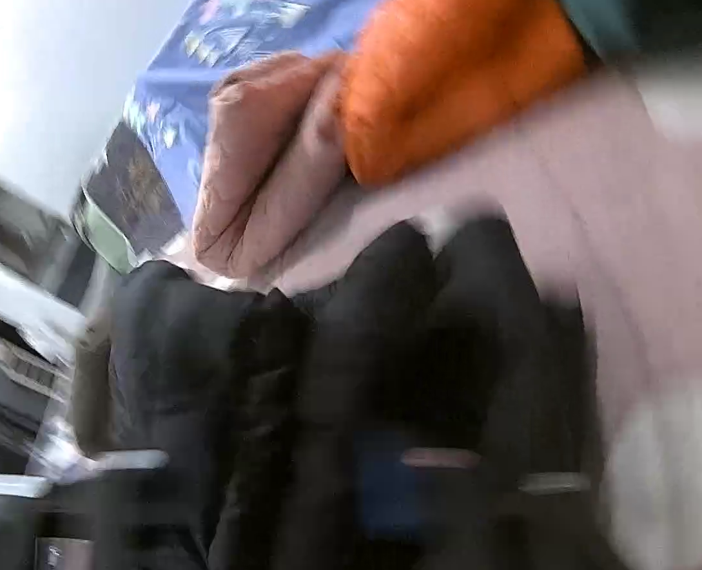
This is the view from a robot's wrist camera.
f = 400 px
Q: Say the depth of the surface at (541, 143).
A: Approximately 8.8 inches
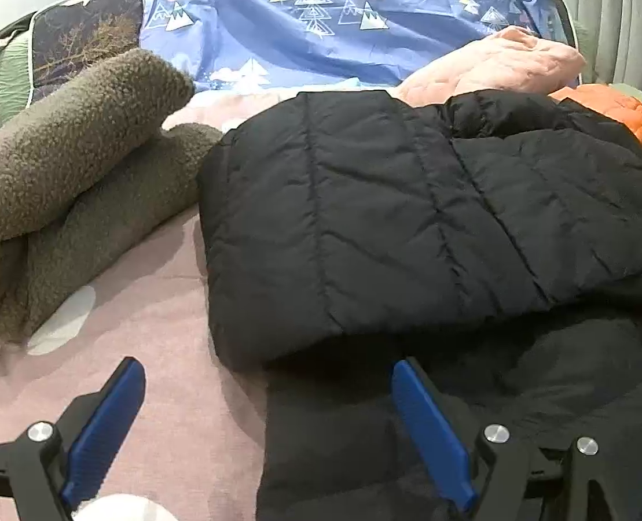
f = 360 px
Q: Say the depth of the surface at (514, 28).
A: Approximately 13.2 inches
